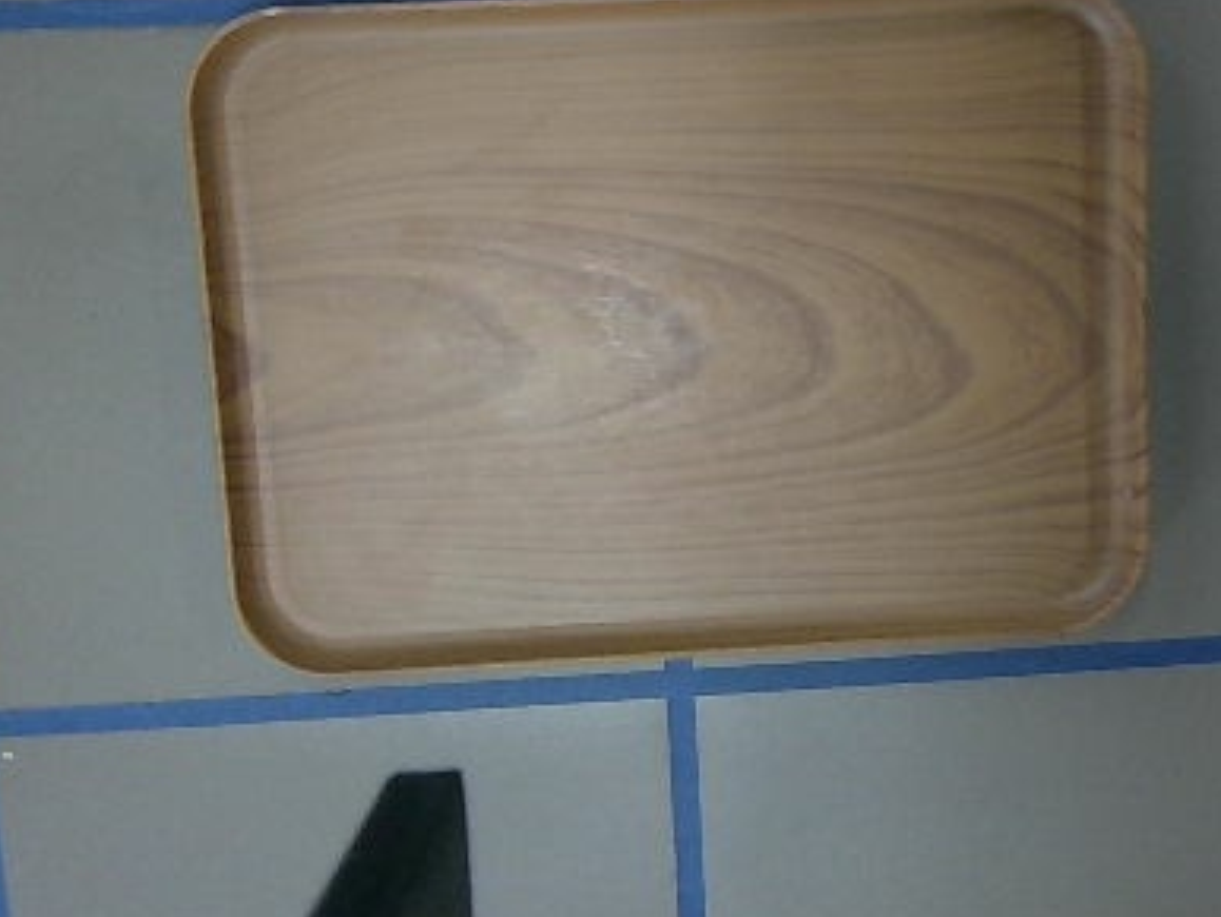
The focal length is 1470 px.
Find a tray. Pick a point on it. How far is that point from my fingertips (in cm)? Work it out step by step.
Where the fingertips would meet: at (903, 803), depth ≈ 16.0 cm
Tray: at (665, 320), depth ≈ 49.1 cm
Ahead = object depth - fingertip depth = 49.1 - 16.0 = 33.1 cm
Right of the fingertips ≈ -5.4 cm
Down from the fingertips ≈ -4.3 cm
Straight-line distance = √(ahead² + right² + down²) = √(33.1² + (-5.4)² + (-4.3)²) = 33.8 cm
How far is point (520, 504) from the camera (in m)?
0.498
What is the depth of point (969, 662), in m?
0.514
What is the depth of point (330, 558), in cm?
49.7
